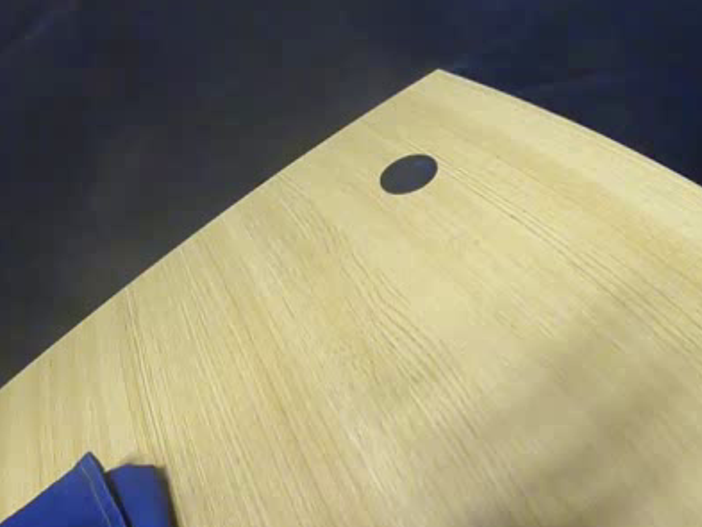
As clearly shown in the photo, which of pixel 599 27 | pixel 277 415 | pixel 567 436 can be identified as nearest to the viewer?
pixel 567 436

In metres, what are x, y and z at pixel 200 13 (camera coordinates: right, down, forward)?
(-0.114, -0.251, 0.441)

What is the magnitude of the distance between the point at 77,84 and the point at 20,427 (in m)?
0.398

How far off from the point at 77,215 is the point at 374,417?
361 millimetres

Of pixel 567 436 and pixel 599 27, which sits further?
pixel 599 27

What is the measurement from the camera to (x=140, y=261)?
22.70 inches

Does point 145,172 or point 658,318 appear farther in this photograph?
point 145,172

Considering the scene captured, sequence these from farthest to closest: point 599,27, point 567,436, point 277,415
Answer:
point 599,27 → point 277,415 → point 567,436

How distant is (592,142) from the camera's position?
41.3 centimetres

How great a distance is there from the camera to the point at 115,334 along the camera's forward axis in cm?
52.9

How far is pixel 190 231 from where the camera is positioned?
0.583 metres

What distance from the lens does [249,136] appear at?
1.788 ft

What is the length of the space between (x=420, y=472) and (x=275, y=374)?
144 mm

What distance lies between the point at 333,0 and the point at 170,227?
308 mm

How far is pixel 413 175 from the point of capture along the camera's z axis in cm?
48.3

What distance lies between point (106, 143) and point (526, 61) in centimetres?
46.2

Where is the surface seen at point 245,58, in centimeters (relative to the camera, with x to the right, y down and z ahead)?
(-8.6, -21.6, 48.9)

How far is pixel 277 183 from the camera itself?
0.577 metres

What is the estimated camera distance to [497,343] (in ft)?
1.095

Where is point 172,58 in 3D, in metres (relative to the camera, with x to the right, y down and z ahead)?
(-0.144, -0.210, 0.456)

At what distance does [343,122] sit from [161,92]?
7.61 inches

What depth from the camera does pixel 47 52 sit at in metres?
0.396
